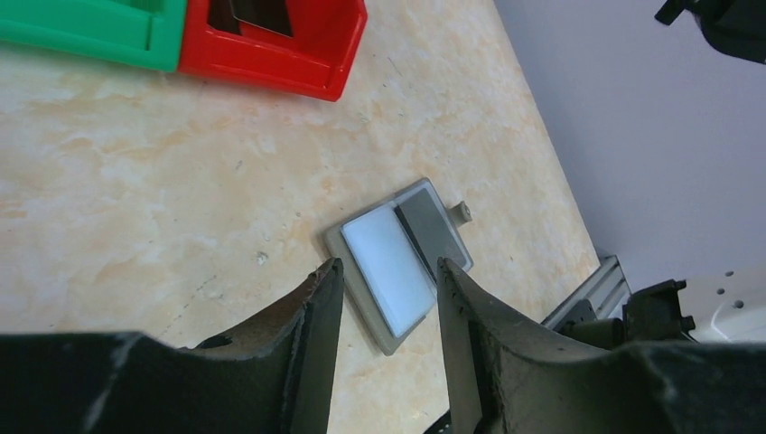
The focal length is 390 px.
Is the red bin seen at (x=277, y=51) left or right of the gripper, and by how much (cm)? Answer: Estimate: 7.5cm left.
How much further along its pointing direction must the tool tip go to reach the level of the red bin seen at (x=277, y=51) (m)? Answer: 0.168m forward.
